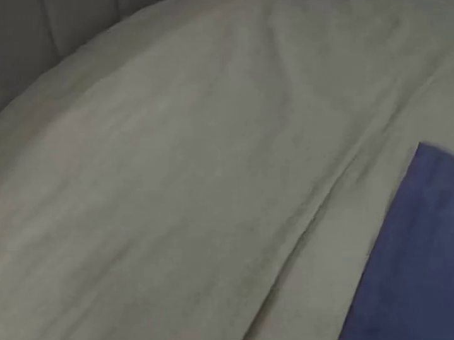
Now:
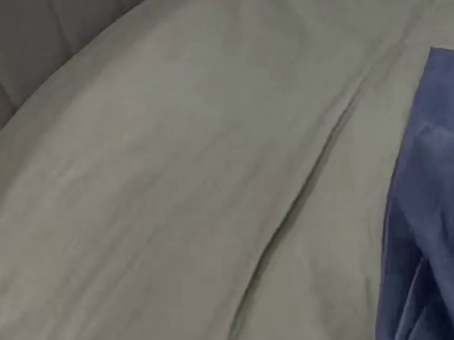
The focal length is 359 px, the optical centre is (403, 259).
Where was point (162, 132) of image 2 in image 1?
[124, 204]
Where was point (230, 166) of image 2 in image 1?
[186, 270]
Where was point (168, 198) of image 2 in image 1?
[122, 295]
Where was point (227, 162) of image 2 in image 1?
[184, 264]
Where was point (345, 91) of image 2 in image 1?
[318, 189]
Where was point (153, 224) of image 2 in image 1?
[106, 324]
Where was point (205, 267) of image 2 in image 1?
out of view
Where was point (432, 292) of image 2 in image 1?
out of view
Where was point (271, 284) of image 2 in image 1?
out of view
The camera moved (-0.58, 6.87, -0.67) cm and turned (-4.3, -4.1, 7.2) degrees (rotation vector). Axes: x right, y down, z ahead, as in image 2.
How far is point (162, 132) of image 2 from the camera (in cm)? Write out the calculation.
Same point in image 1: (124, 204)
Lens distortion: too large to triangulate
Estimated depth: about 23.3 cm
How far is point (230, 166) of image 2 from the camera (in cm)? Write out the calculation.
Same point in image 1: (186, 270)
Lens distortion: too large to triangulate
Estimated depth: about 21.2 cm
